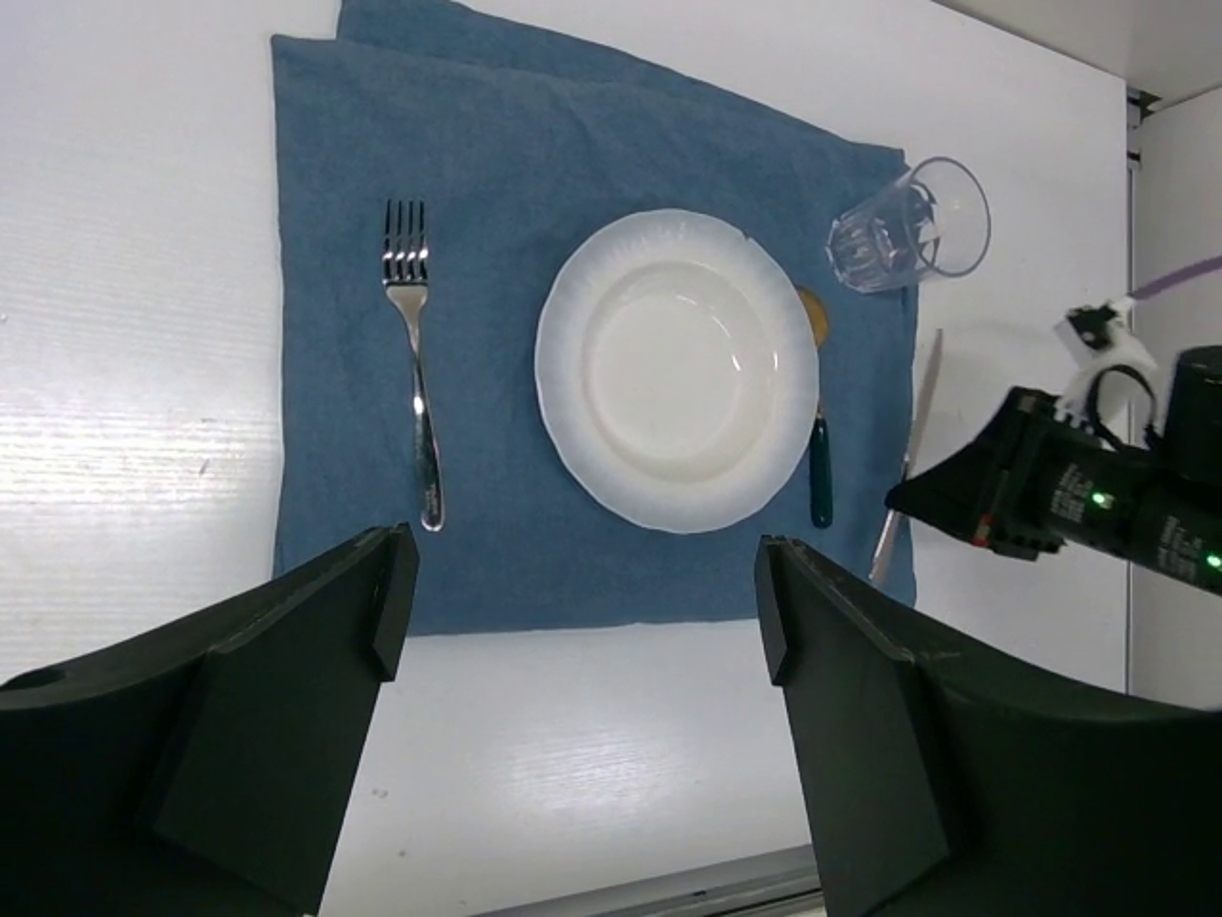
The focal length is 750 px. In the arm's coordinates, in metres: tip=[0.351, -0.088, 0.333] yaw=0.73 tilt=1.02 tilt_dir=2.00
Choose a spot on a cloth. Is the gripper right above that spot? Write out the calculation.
Cloth: pixel (531, 134)
Spot straight below the gripper: (366, 528)
Error right in the image ≈ 0.089 m
Error up in the image ≈ 0.246 m
Image right, in the arm's axes = (cos(yaw), sin(yaw)) = (cos(0.73), sin(0.73)) = (0.745, 0.667)
Image up, in the arm's axes = (-sin(yaw), cos(yaw)) = (-0.667, 0.745)
Move = error right × image right + error up × image up = 0.089 × (0.745, 0.667) + 0.246 × (-0.667, 0.745) = (-0.098, 0.243) m
Goal = tip + move = (0.351, -0.088) + (-0.098, 0.243) = (0.253, 0.155) m
Length of the move = √((-0.098)² + 0.243²) = 0.262 m
Lined up (within 0.02 m)? 0.262 ≥ 0.02, so no
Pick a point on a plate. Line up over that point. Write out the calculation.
Plate: pixel (676, 362)
Spot straight below the gripper: (366, 528)
Error right in the image ≈ 0.198 m
Error up in the image ≈ 0.114 m
Image right, in the arm's axes = (cos(yaw), sin(yaw)) = (cos(0.73), sin(0.73)) = (0.745, 0.667)
Image up, in the arm's axes = (-sin(yaw), cos(yaw)) = (-0.667, 0.745)
Move = error right × image right + error up × image up = 0.198 × (0.745, 0.667) + 0.114 × (-0.667, 0.745) = (0.071, 0.217) m
Goal = tip + move = (0.351, -0.088) + (0.071, 0.217) = (0.422, 0.129) m
Length of the move = √(0.071² + 0.217²) = 0.228 m
Lined up to begin with (within 0.02 m)? 0.228 ≥ 0.02, so no
